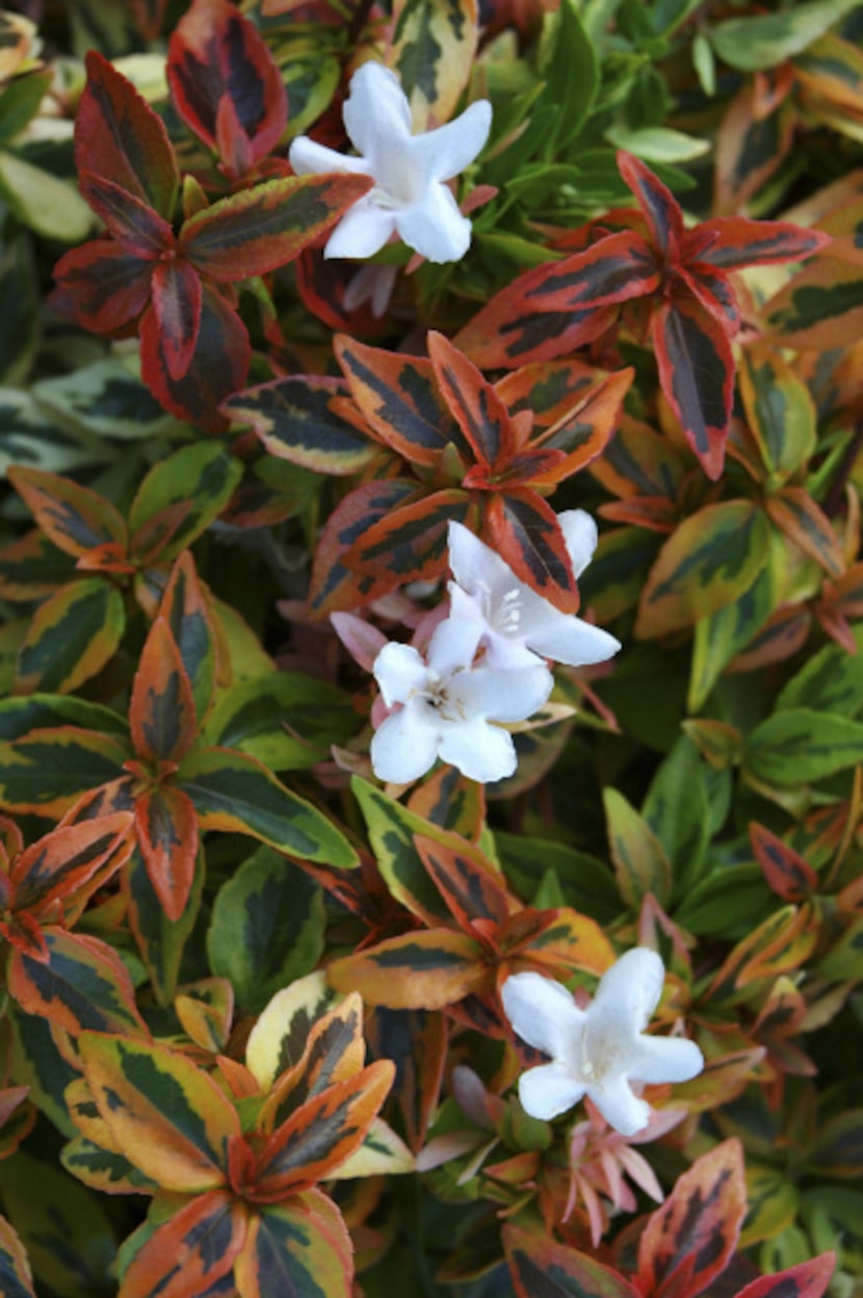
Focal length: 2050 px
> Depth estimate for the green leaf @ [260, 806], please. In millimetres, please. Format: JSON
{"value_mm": 251}
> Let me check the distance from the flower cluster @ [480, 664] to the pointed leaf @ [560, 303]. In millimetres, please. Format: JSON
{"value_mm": 47}
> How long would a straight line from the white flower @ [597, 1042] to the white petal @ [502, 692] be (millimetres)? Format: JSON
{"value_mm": 47}
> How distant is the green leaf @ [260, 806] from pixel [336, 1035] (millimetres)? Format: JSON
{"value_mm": 31}
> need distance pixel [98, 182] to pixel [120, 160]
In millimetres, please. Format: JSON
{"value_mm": 8}
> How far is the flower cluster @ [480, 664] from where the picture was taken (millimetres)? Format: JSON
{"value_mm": 238}
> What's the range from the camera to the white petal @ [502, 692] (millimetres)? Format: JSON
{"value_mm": 233}
